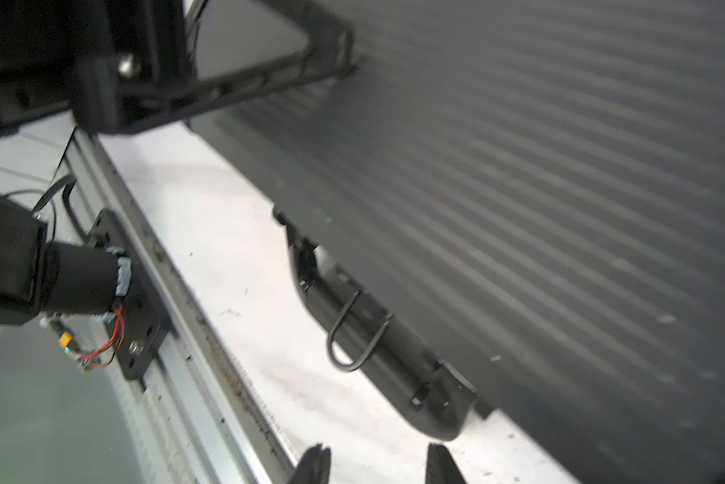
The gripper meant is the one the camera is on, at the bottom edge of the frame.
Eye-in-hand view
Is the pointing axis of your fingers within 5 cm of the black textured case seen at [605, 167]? No.
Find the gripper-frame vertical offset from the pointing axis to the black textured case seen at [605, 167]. Up: 6.3 cm.
